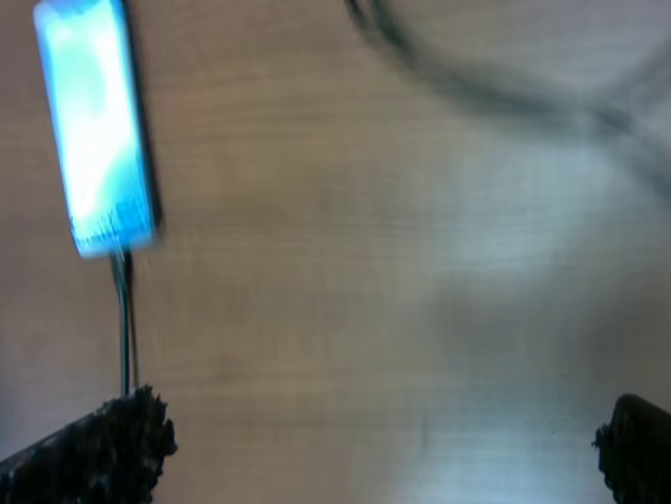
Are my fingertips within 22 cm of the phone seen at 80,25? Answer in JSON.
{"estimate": false}
